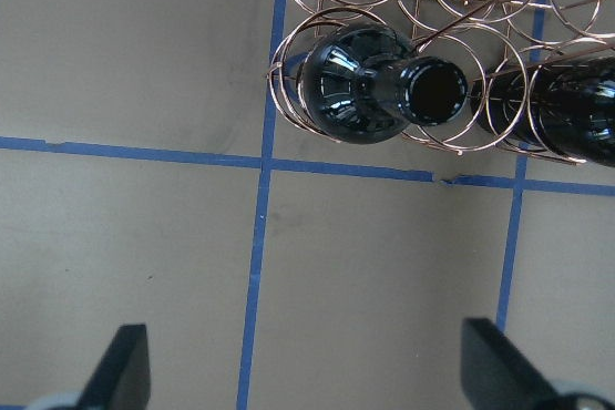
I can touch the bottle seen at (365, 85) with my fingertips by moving 40 millimeters right, 79 millimeters up and 113 millimeters forward.
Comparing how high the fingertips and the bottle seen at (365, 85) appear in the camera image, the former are lower.
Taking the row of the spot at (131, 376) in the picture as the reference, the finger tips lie above it.
